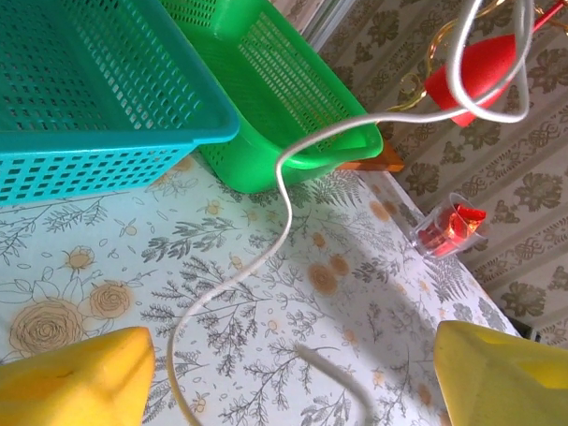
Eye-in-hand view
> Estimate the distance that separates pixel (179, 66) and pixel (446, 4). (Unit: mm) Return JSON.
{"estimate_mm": 555}
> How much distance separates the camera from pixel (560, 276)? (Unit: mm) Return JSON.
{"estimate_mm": 599}
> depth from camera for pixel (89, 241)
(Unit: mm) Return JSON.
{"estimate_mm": 280}
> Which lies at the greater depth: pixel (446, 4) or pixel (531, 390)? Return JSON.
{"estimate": "pixel (446, 4)"}
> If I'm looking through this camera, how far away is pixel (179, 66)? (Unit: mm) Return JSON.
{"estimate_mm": 324}
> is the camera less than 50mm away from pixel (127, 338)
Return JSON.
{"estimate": false}
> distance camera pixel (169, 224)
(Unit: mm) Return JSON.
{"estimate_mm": 333}
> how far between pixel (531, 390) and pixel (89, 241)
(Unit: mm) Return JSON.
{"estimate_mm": 291}
